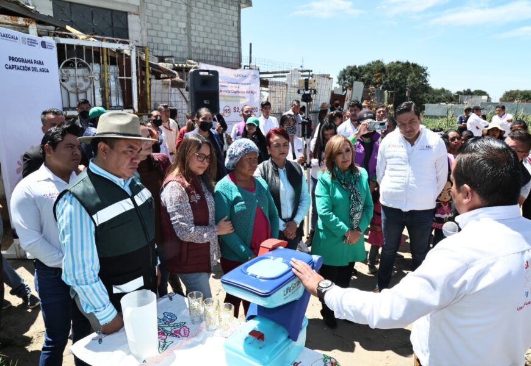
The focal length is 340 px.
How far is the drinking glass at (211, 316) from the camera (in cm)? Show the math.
Edges: (210, 297), (211, 331)
True span ≈ 16.1 cm
Apparent span = √((211 − 210)² + (331 − 297)²) = 34 px
Depth = focal length × true span / apparent span = 340 × 16.1 / 34 = 161.0 cm
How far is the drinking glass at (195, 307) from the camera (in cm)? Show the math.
Edges: (194, 291), (197, 323)
True span ≈ 16.0 cm
Apparent span = √((197 − 194)² + (323 − 291)²) = 32 px
Depth = focal length × true span / apparent span = 340 × 16.0 / 32 = 170.0 cm
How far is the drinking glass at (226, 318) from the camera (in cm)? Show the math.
Edges: (227, 302), (227, 337)
True span ≈ 16.2 cm
Apparent span = 337 − 302 = 35 px
Depth = focal length × true span / apparent span = 340 × 16.2 / 35 = 157.4 cm
